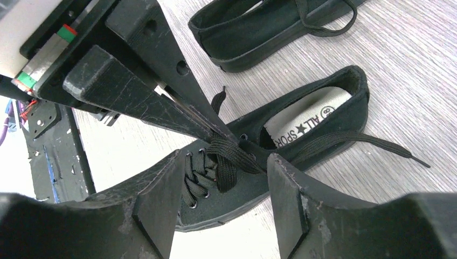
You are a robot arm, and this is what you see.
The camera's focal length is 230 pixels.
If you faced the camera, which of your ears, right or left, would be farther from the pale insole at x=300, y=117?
right

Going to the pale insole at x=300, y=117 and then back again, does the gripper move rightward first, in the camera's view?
yes

